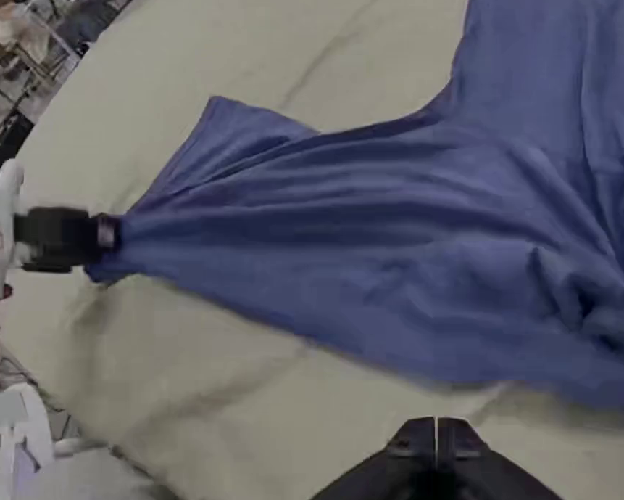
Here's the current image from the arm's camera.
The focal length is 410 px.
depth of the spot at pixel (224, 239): 35.9 centimeters.
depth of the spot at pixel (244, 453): 27.6 centimeters.
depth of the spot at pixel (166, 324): 35.9 centimeters.
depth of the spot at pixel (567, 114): 25.2 centimeters.
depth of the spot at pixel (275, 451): 26.5 centimeters.
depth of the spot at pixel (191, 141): 46.9 centimeters.
